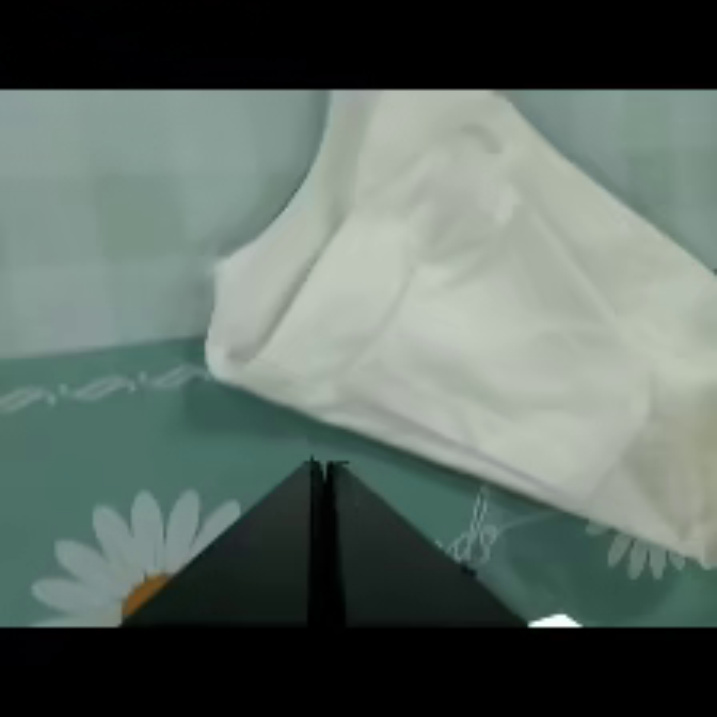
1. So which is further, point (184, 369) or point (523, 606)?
I think point (523, 606).
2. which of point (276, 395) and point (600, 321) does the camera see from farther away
Probably point (600, 321).
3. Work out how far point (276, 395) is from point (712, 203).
It comes to 31.6 centimeters.
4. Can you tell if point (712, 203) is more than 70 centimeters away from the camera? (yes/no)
No
